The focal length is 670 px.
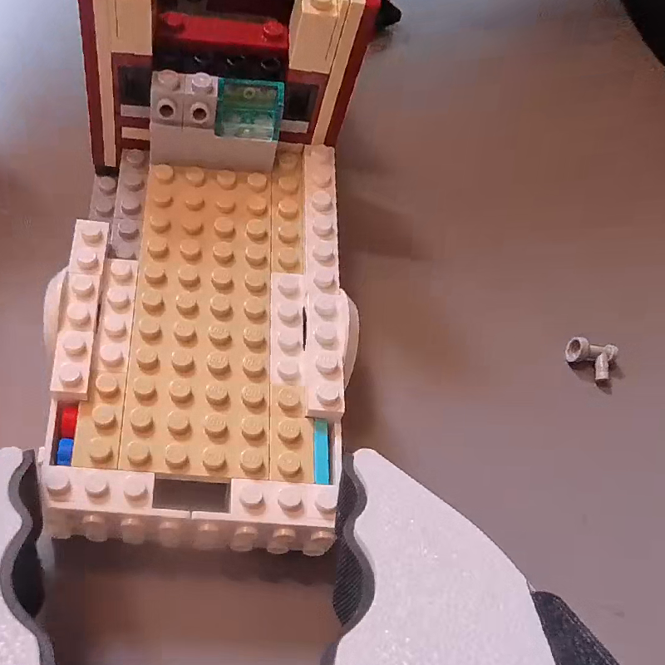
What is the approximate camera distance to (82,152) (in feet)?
0.686

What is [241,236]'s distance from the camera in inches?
6.93

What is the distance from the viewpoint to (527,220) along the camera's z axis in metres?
0.232

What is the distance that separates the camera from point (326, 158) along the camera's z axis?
19.4 cm

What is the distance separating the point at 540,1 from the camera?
300 mm
